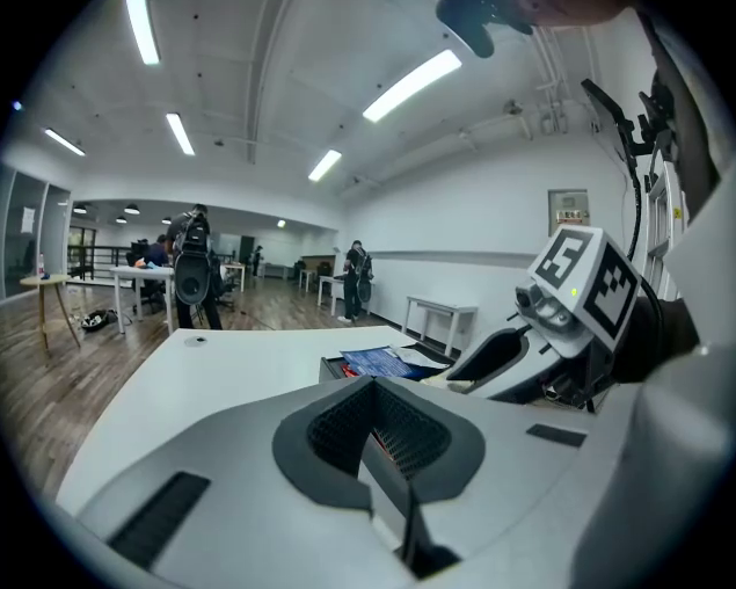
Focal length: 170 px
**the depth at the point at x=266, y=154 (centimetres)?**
It's roughly 284.0 cm from the lens.

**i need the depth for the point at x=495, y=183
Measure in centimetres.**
Looks like 174.4 cm.

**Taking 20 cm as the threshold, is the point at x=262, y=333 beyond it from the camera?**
Yes.

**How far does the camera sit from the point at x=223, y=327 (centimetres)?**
Around 198.2 cm.

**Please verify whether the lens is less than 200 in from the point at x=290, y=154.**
Yes.

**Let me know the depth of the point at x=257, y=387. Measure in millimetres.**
It's 271 mm away.

